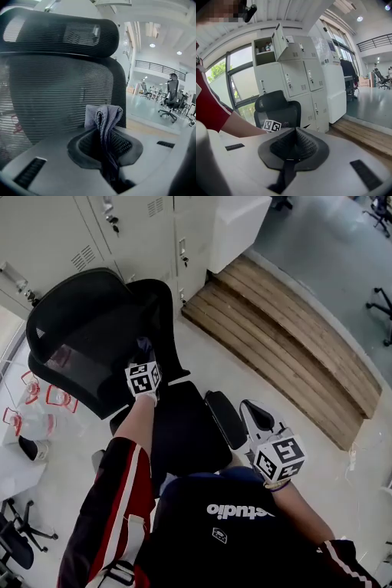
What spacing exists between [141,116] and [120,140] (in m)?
1.490

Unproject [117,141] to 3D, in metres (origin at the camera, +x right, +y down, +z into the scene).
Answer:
(0.027, 0.062, 0.070)

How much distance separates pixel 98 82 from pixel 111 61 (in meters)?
0.105

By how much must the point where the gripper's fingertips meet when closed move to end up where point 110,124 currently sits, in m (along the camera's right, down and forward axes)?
(0.002, -0.013, -0.028)

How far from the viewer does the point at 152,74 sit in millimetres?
4326

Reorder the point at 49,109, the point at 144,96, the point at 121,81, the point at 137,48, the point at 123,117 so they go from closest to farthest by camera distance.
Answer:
the point at 49,109 < the point at 123,117 < the point at 121,81 < the point at 144,96 < the point at 137,48

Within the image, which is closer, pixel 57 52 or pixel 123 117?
pixel 57 52

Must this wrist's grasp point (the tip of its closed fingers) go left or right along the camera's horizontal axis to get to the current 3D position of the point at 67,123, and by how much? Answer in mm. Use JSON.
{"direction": "left", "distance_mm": 85}

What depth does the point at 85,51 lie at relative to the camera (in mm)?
128

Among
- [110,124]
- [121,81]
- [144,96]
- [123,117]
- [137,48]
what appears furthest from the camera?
[137,48]

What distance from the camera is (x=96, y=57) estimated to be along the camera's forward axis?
154 mm

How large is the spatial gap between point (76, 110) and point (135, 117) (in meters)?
1.378

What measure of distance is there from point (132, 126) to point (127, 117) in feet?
1.038

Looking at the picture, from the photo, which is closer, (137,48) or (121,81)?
(121,81)

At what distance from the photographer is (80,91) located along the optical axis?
0.142 m

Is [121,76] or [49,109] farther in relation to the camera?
[121,76]

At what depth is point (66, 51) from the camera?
114 mm

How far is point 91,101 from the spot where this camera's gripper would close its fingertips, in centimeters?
6.8

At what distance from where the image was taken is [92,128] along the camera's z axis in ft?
0.290

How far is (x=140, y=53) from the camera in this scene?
4286 mm

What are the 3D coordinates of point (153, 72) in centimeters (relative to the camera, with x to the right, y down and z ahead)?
(575.1, -261.4, 421.4)

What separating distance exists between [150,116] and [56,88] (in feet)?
5.875

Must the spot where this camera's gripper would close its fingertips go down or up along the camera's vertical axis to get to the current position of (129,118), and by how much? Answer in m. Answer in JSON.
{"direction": "down", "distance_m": 0.424}

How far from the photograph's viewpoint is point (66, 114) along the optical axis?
122 millimetres

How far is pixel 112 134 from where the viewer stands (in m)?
0.081

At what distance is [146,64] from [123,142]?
7.535m

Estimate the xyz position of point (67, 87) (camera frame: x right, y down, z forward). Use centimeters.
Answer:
(-7.1, -2.5, 13.0)
